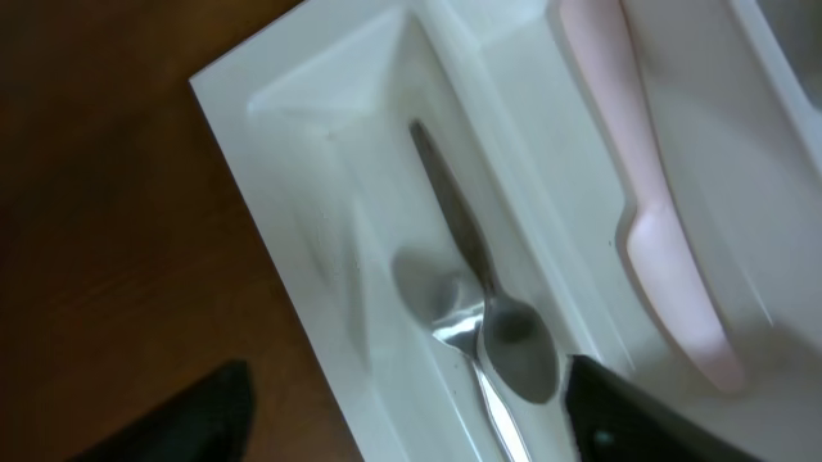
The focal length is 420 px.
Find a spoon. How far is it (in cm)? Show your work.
Position in the image: (518, 344)
Edges: (444, 159), (541, 402)
Size in pixels = sqrt((541 - 444)^2 + (402 - 159)^2) = 262 px
True size: about 11.1 cm
Distance from the camera = focal length * true size / size in pixels = 420 * 11.1 / 262 = 17.8 cm
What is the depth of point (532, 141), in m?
0.182
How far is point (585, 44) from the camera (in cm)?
17.0
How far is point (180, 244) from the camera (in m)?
0.232
